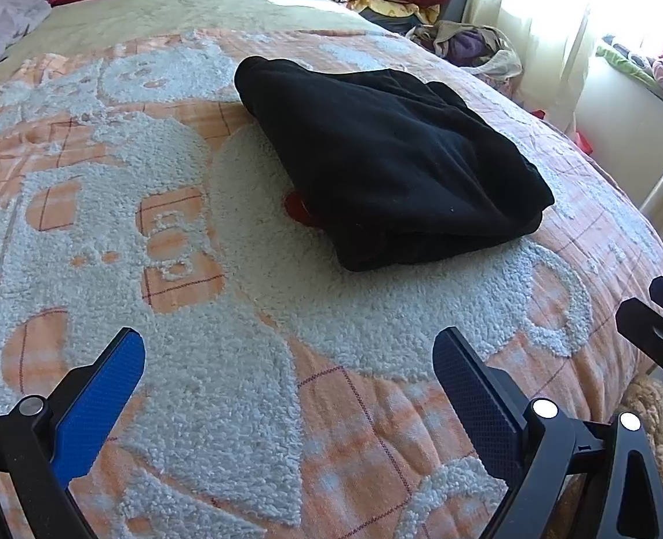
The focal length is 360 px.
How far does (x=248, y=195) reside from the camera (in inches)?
9.72

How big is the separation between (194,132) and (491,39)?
1.627 meters

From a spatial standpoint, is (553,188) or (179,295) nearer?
(179,295)

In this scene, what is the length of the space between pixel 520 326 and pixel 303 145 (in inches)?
7.48

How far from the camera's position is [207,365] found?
16.0 cm

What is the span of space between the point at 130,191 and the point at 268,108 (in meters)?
0.124

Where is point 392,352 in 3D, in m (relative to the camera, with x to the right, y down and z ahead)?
(0.033, 0.044, 0.186)

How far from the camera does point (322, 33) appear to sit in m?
0.618

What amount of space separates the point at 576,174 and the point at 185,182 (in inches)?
19.36

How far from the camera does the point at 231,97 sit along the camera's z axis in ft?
1.133

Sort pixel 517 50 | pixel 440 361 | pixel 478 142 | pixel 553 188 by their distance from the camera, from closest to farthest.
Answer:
pixel 440 361 → pixel 478 142 → pixel 553 188 → pixel 517 50

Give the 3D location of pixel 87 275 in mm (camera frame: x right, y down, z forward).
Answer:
(-143, 7, 176)

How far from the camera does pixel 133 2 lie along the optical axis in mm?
752

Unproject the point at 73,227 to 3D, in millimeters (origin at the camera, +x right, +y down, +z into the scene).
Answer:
(-174, -25, 195)

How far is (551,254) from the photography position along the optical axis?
27.2cm

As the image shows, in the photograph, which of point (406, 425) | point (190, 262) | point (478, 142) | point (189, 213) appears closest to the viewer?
point (406, 425)

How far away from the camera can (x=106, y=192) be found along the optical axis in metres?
0.222

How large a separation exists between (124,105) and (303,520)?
394mm

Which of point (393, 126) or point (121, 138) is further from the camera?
point (121, 138)

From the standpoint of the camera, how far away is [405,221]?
0.188m

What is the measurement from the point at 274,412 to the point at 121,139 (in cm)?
26.6

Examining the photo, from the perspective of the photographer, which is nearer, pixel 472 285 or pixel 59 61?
pixel 472 285

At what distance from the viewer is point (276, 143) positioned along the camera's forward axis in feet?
0.820
